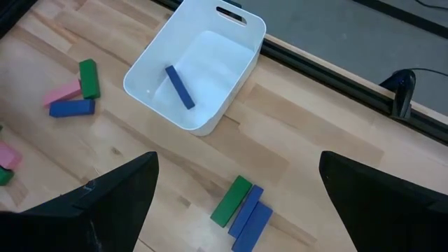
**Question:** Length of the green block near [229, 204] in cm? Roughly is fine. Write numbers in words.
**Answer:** seven centimetres

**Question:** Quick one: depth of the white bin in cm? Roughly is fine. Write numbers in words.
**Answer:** forty-one centimetres

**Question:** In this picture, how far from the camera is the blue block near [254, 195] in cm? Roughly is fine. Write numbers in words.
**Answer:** thirty-two centimetres

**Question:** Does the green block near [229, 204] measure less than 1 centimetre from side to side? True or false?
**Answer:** false

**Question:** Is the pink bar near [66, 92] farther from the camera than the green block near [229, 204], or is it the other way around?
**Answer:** the pink bar

